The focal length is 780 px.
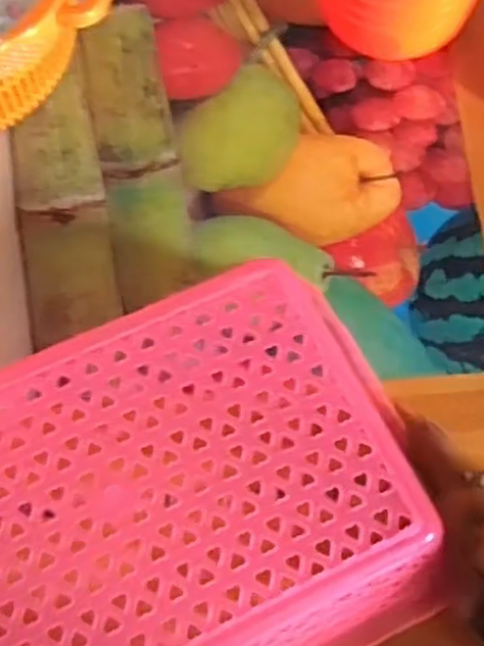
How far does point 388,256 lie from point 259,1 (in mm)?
219

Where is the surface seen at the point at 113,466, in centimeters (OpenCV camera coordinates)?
(-5.8, 6.5, 34.6)

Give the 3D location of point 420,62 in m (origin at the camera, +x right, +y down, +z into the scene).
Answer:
(0.121, -0.174, 0.541)

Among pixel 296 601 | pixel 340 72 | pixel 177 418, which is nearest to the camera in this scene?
pixel 296 601

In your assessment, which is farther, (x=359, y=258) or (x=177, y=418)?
(x=359, y=258)

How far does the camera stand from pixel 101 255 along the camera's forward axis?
0.486 metres

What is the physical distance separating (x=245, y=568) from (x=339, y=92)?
1.096ft

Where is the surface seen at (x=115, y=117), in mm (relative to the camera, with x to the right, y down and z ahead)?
(-84, -135, 532)

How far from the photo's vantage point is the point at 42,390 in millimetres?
363

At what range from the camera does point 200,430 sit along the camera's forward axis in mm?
354

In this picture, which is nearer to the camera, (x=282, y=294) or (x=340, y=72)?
(x=282, y=294)

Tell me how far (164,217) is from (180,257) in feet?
0.101

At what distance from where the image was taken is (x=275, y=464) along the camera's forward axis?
346 mm

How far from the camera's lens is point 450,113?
0.518m

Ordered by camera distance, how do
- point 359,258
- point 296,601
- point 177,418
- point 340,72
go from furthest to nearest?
1. point 340,72
2. point 359,258
3. point 177,418
4. point 296,601

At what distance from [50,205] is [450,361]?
26.6 centimetres

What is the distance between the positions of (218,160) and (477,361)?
0.207 m

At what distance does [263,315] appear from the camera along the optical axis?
1.238 ft

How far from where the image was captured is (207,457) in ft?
1.142

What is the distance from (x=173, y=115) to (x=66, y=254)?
0.122 m

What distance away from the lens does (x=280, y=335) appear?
373 mm

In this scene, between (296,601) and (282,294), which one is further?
(282,294)

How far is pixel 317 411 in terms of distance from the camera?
1.171ft
